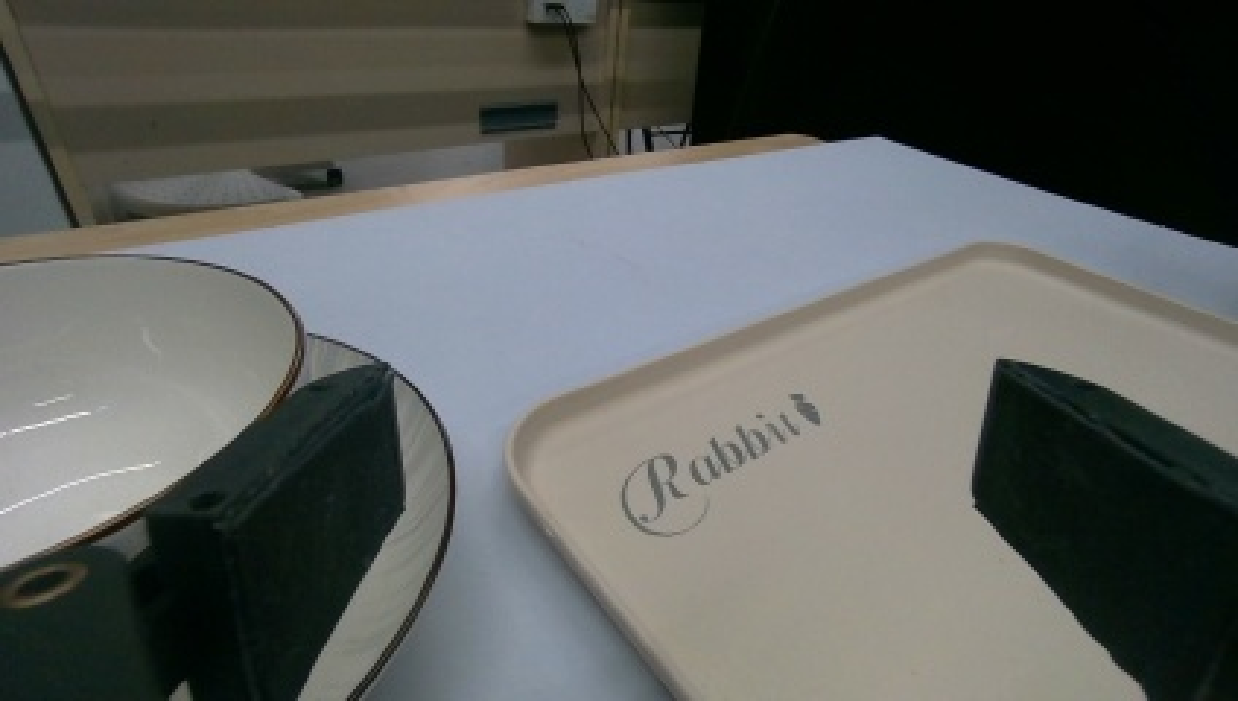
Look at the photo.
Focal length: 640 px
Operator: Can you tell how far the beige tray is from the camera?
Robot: The beige tray sits about 0.212 m away.
